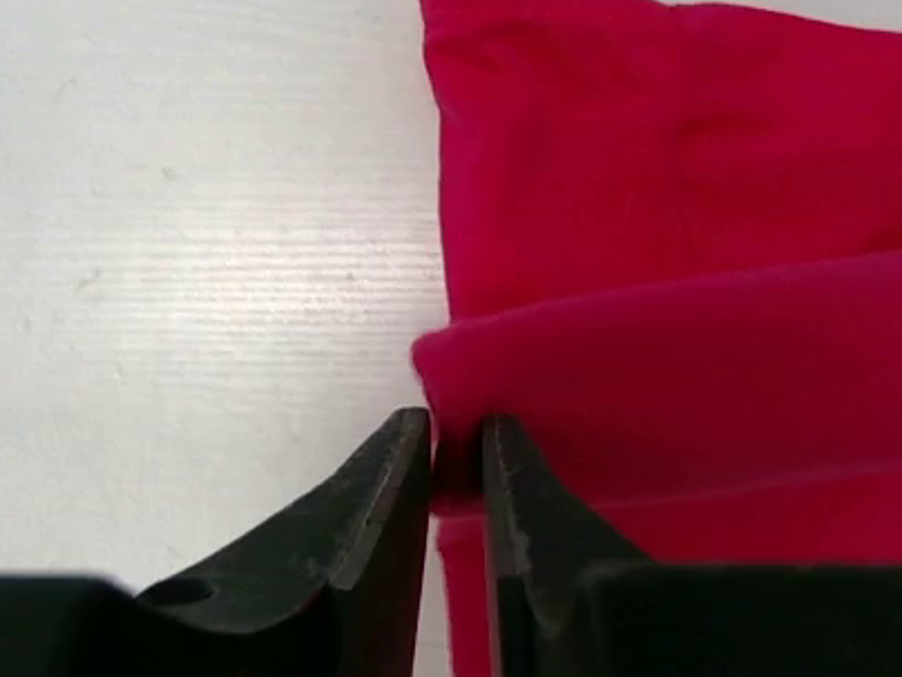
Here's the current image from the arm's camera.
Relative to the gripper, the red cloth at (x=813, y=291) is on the right.
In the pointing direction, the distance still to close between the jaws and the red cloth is 23 mm.
